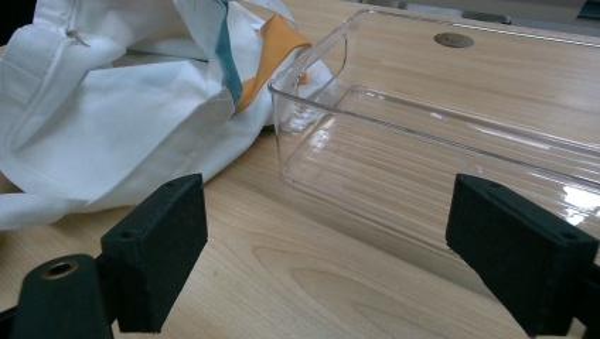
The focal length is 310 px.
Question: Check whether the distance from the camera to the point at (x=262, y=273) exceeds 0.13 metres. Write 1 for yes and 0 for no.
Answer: 1

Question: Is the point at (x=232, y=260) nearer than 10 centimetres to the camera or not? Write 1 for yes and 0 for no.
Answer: 0

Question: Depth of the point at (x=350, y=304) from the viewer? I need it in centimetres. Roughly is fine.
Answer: ~17 centimetres

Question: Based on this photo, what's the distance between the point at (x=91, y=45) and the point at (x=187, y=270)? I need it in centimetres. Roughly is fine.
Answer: ~33 centimetres

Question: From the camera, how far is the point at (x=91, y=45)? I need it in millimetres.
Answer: ~311 millimetres

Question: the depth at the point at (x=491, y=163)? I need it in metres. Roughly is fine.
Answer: ~0.14 metres

